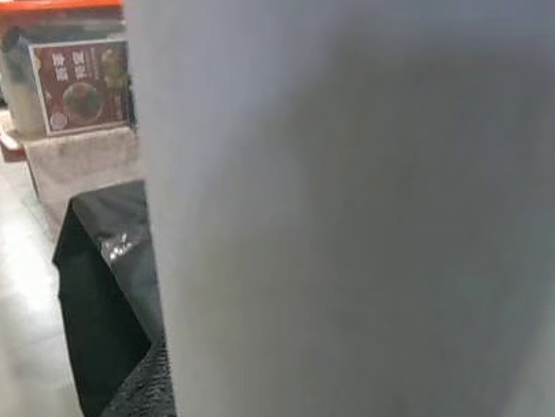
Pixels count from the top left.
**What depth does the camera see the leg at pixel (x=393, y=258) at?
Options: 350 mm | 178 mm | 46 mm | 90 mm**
46 mm

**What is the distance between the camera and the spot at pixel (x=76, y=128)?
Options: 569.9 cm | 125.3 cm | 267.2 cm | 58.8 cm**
125.3 cm

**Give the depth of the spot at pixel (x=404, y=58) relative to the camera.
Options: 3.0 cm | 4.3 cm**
4.3 cm

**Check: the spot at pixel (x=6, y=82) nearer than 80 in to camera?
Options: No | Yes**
Yes

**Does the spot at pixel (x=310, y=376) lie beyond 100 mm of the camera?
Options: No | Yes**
No

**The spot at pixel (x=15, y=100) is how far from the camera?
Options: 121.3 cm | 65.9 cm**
121.3 cm

